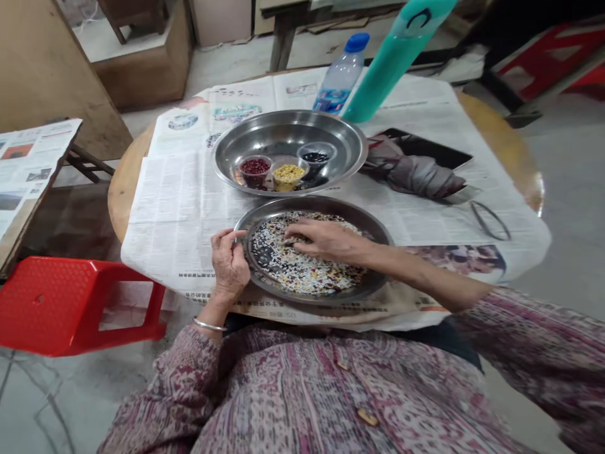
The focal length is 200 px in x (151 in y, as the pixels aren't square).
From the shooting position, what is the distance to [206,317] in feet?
0.917

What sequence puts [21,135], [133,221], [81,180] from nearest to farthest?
[133,221] < [21,135] < [81,180]

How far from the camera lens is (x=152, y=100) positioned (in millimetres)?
1444

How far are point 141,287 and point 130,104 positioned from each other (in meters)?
2.258

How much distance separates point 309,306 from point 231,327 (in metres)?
0.155

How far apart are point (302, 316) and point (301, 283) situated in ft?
0.225

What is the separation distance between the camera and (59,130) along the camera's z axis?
19.70 inches

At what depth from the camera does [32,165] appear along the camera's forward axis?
40.7cm

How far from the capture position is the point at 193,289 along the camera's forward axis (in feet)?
1.085

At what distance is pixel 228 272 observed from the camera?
0.305 meters

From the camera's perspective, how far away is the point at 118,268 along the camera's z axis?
1.276ft

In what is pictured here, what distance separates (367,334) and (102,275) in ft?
1.932

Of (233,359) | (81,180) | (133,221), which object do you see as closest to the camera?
(233,359)

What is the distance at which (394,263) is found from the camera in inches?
12.74

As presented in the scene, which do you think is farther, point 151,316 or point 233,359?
point 151,316

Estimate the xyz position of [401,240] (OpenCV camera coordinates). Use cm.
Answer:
(15.2, 3.2, 47.5)

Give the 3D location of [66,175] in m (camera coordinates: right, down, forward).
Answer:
(-1.583, -0.523, 0.903)

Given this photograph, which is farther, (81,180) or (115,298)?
(81,180)

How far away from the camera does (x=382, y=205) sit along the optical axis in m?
0.498

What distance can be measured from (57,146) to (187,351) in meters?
1.023

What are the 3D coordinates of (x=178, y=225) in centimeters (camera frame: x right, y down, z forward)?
(-24.9, -0.5, 38.1)

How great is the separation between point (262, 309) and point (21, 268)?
69.4cm

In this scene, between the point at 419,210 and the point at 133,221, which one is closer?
the point at 133,221
